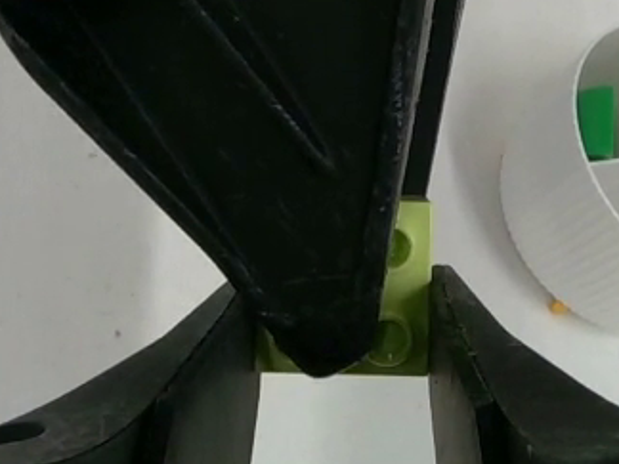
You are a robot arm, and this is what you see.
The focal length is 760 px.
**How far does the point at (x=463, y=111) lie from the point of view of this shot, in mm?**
431

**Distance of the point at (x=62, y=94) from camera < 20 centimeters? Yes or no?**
Yes.

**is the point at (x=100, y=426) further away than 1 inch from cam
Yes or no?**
Yes.

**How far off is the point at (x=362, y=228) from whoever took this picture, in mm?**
113

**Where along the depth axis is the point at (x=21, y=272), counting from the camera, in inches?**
13.2

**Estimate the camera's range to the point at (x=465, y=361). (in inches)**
3.8

